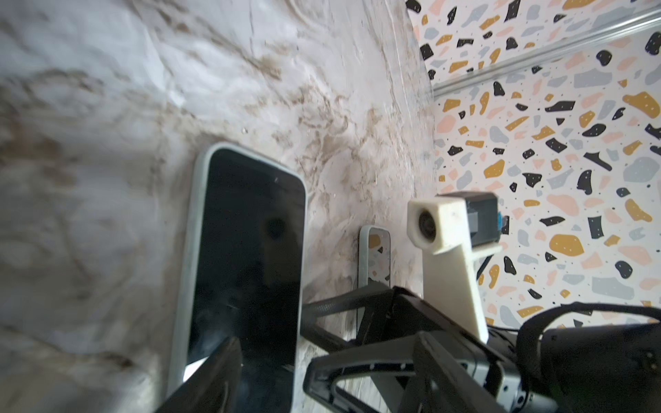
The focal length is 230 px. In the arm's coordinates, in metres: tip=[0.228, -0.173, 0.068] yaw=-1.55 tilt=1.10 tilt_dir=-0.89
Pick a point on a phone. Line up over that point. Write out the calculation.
Phone: at (239, 293)
Where the gripper would land: (246, 324)
Gap right in the picture: about -0.005 m
Gap up in the picture: about 0.015 m
Picture right, in the arm's axes = (cos(yaw), sin(yaw)) = (cos(-1.55), sin(-1.55)) = (0.021, -1.000)
Picture up, in the arm's axes = (-sin(yaw), cos(yaw)) = (1.000, 0.021)
Move = gap right * picture right + gap up * picture up = -0.005 * (0.021, -1.000) + 0.015 * (1.000, 0.021) = (0.015, 0.005) m
New position = tip + move = (0.228, -0.173) + (0.015, 0.005) = (0.243, -0.168) m
Length of the move = sqrt(0.015^2 + 0.005^2) = 0.016 m
Lined up already (within 0.02 m)? 0.016 < 0.02, so yes
